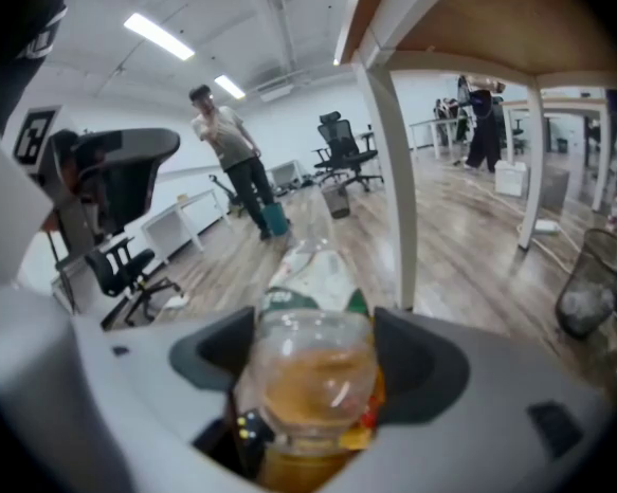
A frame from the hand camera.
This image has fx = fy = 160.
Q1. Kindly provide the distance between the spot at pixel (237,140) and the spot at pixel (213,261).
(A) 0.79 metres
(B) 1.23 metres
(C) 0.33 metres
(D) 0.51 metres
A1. B

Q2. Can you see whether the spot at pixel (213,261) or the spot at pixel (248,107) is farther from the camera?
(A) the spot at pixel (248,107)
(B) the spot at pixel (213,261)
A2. A

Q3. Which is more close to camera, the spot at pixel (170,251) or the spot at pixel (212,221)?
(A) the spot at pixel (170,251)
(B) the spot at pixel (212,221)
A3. A

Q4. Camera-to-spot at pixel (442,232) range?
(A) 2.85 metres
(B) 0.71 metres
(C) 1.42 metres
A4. B

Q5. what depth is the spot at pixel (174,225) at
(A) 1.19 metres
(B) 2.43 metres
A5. B

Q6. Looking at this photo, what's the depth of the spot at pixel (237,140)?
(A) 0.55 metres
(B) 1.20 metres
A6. B

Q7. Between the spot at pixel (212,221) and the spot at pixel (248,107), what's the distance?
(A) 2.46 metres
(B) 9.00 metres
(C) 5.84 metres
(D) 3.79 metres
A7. D

